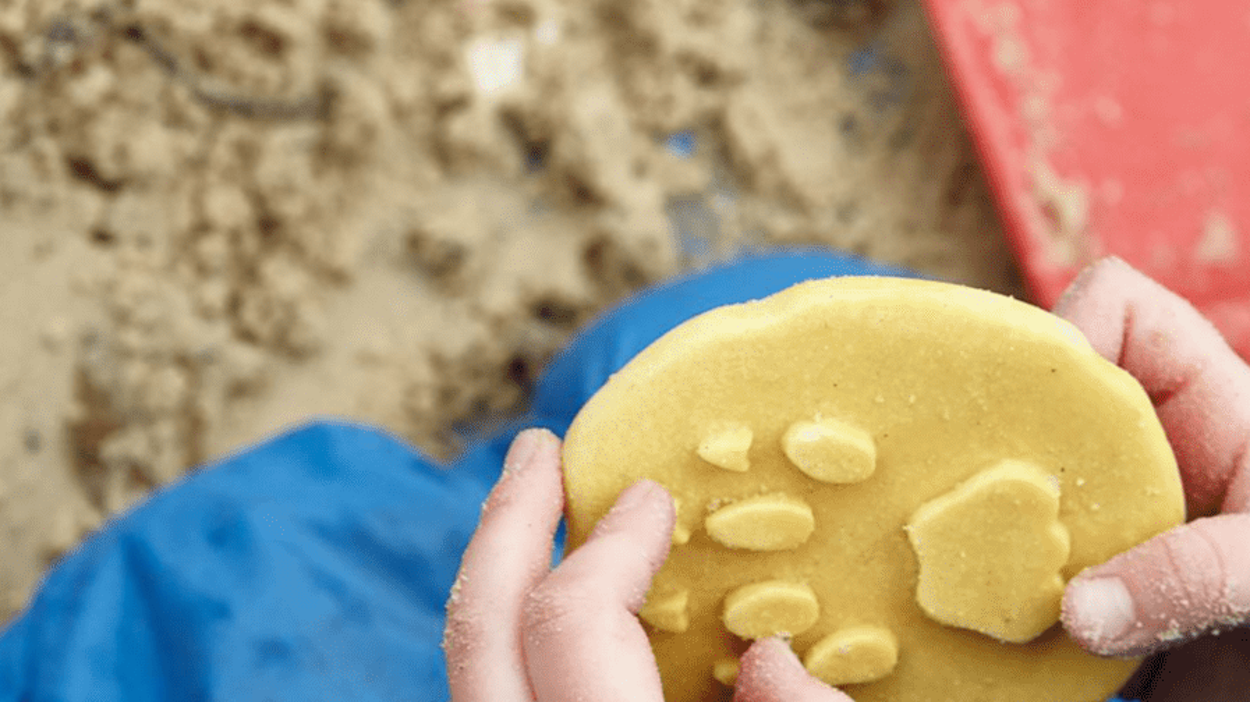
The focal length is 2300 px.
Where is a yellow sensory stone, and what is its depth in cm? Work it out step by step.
Location: (881, 507)
Endpoints: (563, 443), (1178, 521)
Apparent span = √((1178 - 563)² + (521 - 443)²) = 620 px
True span ≈ 9.4 cm
Depth = focal length · true span / apparent span = 2300 · 9.4 / 620 = 34.9 cm
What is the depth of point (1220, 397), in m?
0.38
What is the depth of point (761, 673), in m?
0.36
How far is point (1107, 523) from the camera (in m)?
0.36
